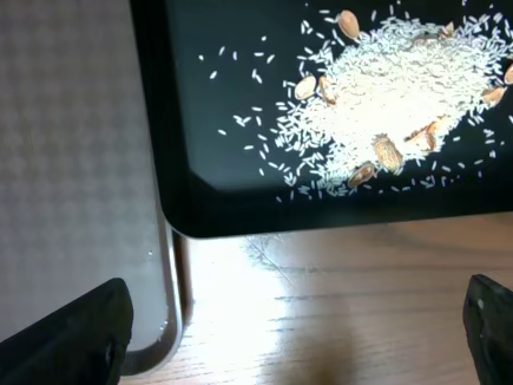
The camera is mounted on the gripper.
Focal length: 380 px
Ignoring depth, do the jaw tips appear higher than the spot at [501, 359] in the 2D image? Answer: yes
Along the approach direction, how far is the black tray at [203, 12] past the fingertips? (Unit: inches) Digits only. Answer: 8.2
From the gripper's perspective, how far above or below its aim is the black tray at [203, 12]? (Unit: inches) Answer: up 2.4
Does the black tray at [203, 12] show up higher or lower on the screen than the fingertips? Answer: higher
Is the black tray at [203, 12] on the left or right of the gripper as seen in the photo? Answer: left
